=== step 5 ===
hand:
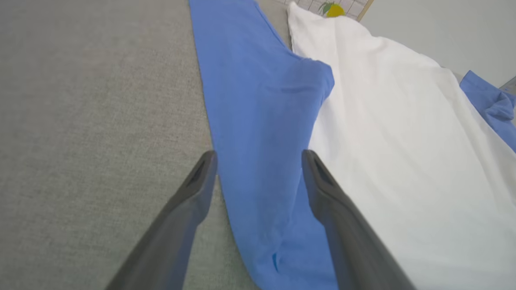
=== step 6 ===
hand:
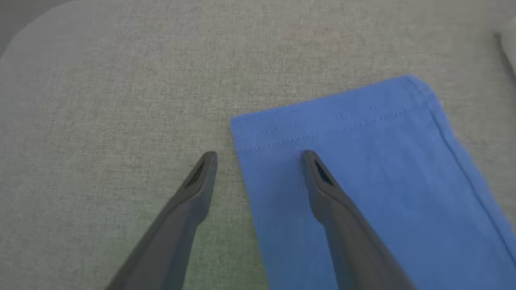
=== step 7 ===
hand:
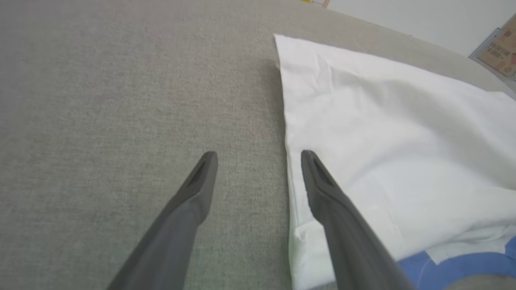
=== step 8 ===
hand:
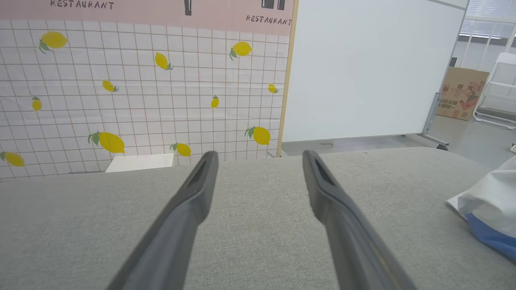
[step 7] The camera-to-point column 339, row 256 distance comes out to 7 cm.
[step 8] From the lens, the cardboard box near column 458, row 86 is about 212 cm away.
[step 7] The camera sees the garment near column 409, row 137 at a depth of 20 cm.
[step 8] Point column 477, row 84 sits 211 cm from the camera.
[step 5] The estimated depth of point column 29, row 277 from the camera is 11 cm.
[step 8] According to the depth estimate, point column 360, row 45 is 110 cm from the camera.
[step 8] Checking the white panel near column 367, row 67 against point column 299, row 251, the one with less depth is point column 299, row 251.
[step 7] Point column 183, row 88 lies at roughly 18 cm from the camera.
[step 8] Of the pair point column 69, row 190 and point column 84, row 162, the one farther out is point column 84, row 162.
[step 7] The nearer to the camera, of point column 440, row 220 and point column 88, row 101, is point column 88, row 101.
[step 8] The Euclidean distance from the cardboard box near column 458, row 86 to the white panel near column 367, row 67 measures 172 cm.
